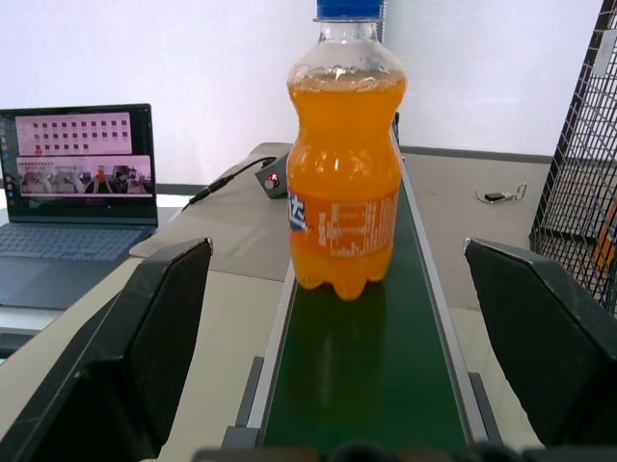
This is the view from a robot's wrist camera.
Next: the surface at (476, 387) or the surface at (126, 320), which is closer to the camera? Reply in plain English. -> Pretty sure it's the surface at (126, 320).
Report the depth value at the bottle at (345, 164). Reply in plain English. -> 188 mm from the camera.
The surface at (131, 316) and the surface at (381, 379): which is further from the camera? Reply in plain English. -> I think the surface at (381, 379).
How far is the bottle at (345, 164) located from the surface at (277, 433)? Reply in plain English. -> Straight line: 123 mm.
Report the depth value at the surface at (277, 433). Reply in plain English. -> The camera is 143 mm from the surface at (277, 433).
